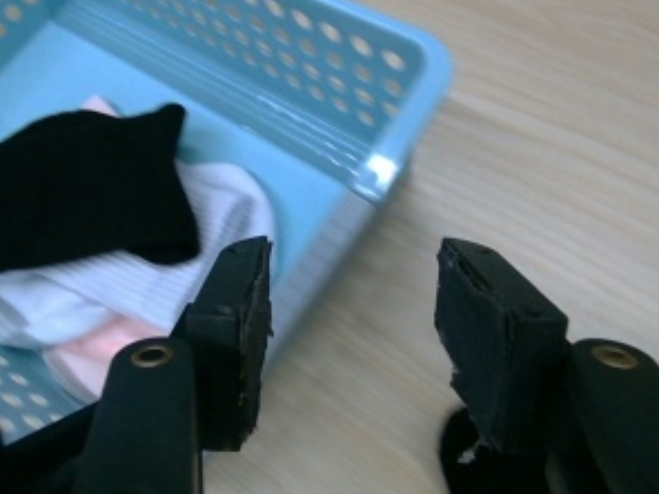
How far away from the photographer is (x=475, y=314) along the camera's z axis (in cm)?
8.3

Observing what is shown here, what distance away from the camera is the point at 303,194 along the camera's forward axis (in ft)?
0.811

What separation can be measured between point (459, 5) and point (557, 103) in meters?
0.082

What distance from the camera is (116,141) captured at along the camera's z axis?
22.9cm

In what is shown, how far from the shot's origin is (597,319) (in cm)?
21.2

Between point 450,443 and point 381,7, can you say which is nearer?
point 450,443

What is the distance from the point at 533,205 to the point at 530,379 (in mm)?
177

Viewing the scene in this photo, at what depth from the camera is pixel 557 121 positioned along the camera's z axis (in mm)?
245

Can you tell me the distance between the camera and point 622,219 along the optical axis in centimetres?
22.5

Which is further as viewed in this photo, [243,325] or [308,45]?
[308,45]

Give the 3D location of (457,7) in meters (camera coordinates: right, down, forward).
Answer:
(0.073, -0.137, 0.277)

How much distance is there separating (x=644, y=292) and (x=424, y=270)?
9.4 cm

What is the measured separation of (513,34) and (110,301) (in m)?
0.249

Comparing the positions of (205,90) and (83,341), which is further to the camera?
(205,90)

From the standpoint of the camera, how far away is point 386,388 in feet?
0.701

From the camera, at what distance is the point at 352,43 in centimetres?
19.3

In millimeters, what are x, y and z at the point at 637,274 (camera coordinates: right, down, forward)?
(135, 12, 216)
